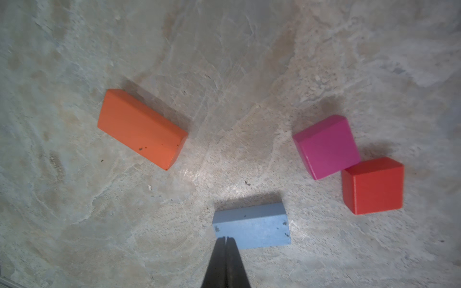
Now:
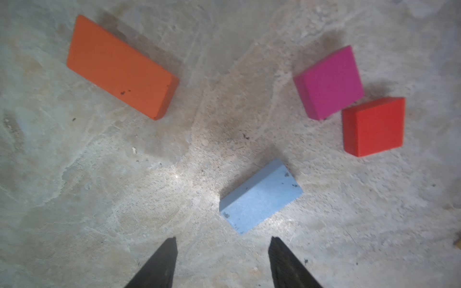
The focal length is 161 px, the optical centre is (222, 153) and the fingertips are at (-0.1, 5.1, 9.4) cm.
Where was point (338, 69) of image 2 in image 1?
[334, 138]
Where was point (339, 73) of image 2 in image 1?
[335, 142]
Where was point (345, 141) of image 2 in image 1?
[344, 195]
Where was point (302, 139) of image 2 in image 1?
[301, 189]
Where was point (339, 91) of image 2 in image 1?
[334, 157]
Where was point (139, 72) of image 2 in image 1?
[154, 134]
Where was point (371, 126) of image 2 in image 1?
[368, 189]
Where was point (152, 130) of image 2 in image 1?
[165, 173]
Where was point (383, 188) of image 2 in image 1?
[385, 238]
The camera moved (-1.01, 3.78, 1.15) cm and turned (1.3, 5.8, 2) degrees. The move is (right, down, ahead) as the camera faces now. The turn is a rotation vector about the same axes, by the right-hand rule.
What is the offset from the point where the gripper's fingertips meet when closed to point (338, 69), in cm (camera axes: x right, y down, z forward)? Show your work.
Same point in image 1: (334, 138)
Lens distortion: small
With the camera's turn undone = (334, 138) rotated by (-1.3, -5.8, -2) degrees = (311, 139)
Disparity in y = 139 - 69 = 70 px
Pixels from centre = 139 - 153 = -14 px
Depth = (focal length · move down - pixels from centre · move ahead) / disparity = (161 · 3.78 - (-14) · 1.15) / 70 = (608.58 - (-16.1)) / 70 = 624.68 / 70 = 8.9 cm
Right of the camera ≈ 6.4 cm
Down from the camera ≈ -4.4 cm
From the fingertips = (right, down, depth) - fingertips = (6.4, -4.4, 8.9) - (-0.1, 5.1, 9.4) = (6.5, -9.5, -0.5) cm
Is that point where the fingertips would close? no
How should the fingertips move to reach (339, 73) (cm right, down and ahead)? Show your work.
Same point in image 1: (335, 142)
Lens distortion: small
With the camera's turn undone = (335, 142) rotated by (-1.3, -5.8, -2) degrees = (312, 143)
Disparity in y = 143 - 73 = 70 px
Pixels from centre = 143 - 153 = -10 px
Depth = (focal length · move down - pixels from centre · move ahead) / disparity = (161 · 3.78 - (-10) · 1.15) / 70 = (608.58 - (-11.5)) / 70 = 620.08 / 70 = 8.9 cm
Right of the camera ≈ 6.5 cm
Down from the camera ≈ -4.1 cm
From the fingertips = (right, down, depth) - fingertips = (6.5, -4.1, 8.9) - (-0.1, 5.1, 9.4) = (6.6, -9.2, -0.5) cm
Is that point where the fingertips would close? no
